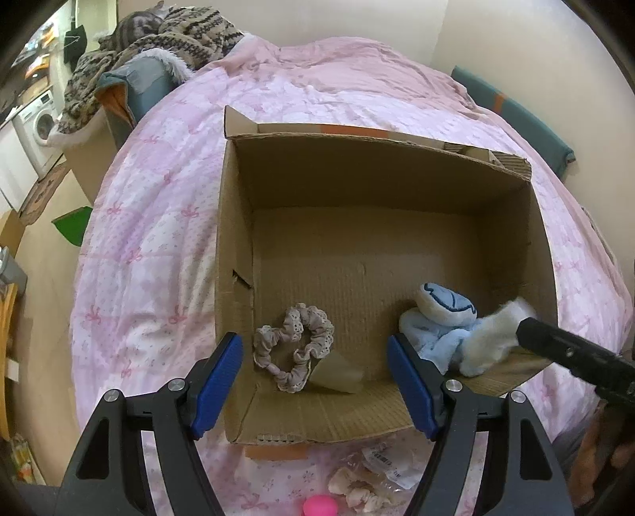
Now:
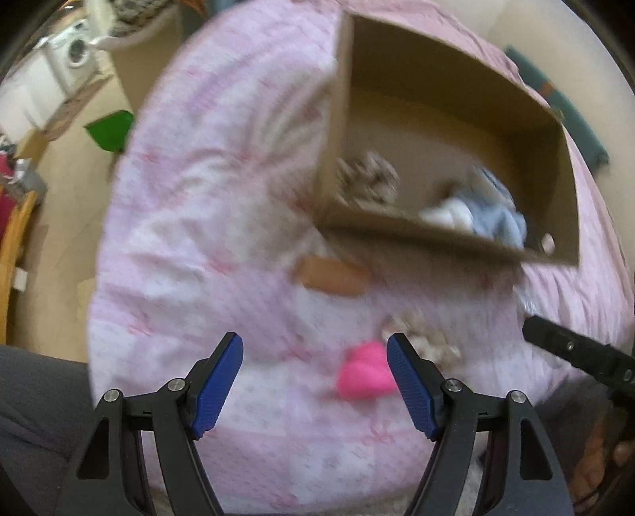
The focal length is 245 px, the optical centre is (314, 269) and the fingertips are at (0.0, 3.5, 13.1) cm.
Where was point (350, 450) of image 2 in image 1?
out of view
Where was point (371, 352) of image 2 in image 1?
[321, 504]
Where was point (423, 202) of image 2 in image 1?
[366, 341]
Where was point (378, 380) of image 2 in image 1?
out of view
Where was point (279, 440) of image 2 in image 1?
out of view
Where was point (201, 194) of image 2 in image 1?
[142, 371]
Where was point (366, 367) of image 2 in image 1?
out of view
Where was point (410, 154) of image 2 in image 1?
[347, 281]
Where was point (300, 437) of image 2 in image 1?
out of view
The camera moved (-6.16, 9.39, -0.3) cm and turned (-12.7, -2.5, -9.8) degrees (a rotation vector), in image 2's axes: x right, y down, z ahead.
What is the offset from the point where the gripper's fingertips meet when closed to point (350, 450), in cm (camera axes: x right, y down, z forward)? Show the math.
Same point in image 1: out of view, so can't triangulate
Depth: about 13.9 cm
Right of the camera: about 2.5 cm
Down from the camera: about 13.0 cm
Offset = (right, down, depth) - fingertips = (2.5, 13.0, 13.9) - (0.0, 3.5, 13.1) = (2.5, 9.5, 0.8) cm
Would the fingertips close on that exact spot? no
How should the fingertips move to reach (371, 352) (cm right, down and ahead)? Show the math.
Same point in image 1: (321, 504)
Lens distortion: too large to triangulate
Depth: about 16.4 cm
Right of the camera: about 4.0 cm
Down from the camera: about 5.9 cm
Offset = (right, down, depth) - fingertips = (4.0, 5.9, 16.4) - (0.0, 3.5, 13.1) = (4.0, 2.4, 3.3) cm
Would the fingertips close on that exact spot? no
